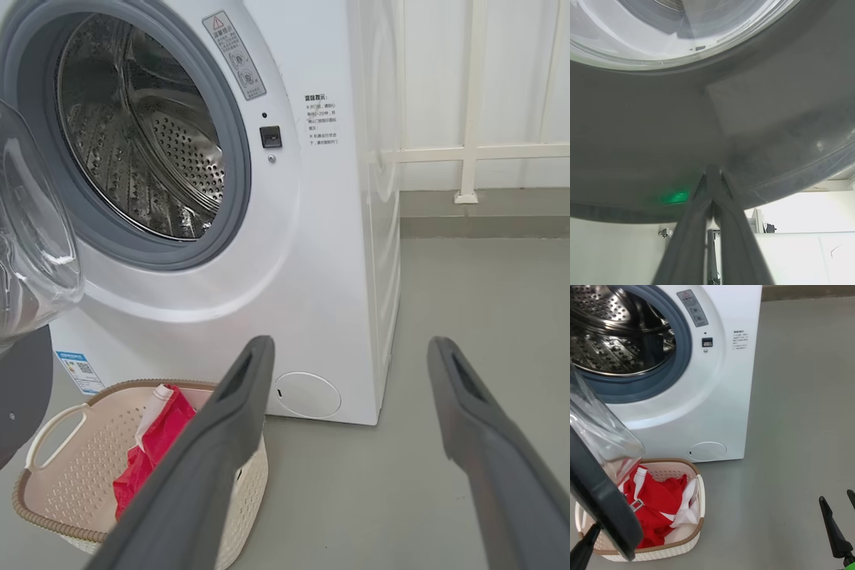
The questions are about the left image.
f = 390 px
**Question:** How much distance separates the camera from the surface at <477, 241>, in metres? Answer in JSON.
**Answer:** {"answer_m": 1.141}

**Question:** what depth is the surface at <85, 196> at
Give it in metres. Answer in JSON.
**Answer:** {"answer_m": 0.630}

**Question:** Please tell me the depth of the surface at <138, 121> as seen from the camera. Give it in metres. Answer in JSON.
**Answer:** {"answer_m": 0.895}

**Question:** Camera-to-surface at <152, 154> range, in metres? Answer in JSON.
**Answer:** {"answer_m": 0.919}

**Question:** Checking: how far is the surface at <395, 325> from my camera right now, in metres? Answer in JSON.
**Answer:** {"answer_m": 0.835}

**Question:** What's the z-distance of the surface at <250, 327> from the camera, in metres? Answer in JSON.
**Answer:** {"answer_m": 0.564}

**Question:** how far apart the surface at <503, 197> and the surface at <85, 196>
Give it in metres. Answer in JSON.
**Answer:** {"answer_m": 1.179}

